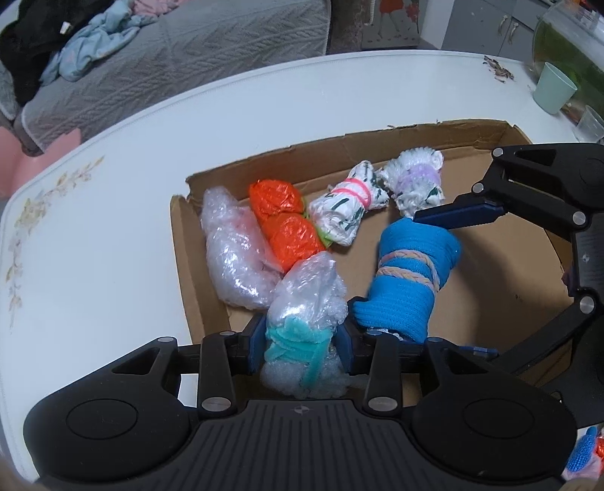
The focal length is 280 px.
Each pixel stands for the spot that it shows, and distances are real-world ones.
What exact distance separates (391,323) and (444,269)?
0.164ft

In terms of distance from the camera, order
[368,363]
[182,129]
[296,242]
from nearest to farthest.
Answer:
[368,363] → [296,242] → [182,129]

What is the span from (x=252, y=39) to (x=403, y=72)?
684 millimetres

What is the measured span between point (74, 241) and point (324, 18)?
3.377 feet

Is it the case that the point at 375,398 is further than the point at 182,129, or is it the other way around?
the point at 182,129

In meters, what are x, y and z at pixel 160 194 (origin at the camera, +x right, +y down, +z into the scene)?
(-0.124, -0.050, 0.222)

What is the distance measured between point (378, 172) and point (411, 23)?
5.020 ft

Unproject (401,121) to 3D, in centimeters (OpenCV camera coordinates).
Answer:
(10.5, -13.7, 26.1)

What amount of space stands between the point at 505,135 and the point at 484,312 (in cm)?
18.2

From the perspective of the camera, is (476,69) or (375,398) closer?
(375,398)

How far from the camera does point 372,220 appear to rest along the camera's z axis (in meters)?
0.20

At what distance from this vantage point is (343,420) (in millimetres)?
54

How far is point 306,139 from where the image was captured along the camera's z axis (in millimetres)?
246

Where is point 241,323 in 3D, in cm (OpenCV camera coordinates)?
(-3.8, 4.5, 16.8)

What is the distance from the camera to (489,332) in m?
0.17

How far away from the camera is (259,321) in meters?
0.13

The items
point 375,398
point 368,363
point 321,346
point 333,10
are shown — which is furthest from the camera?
point 333,10

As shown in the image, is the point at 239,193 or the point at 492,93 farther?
the point at 492,93

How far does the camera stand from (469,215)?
0.438ft

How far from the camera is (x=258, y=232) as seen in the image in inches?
6.47

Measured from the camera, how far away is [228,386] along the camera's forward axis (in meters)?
0.07

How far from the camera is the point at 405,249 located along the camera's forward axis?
0.15 metres

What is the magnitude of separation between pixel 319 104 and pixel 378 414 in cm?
29.0
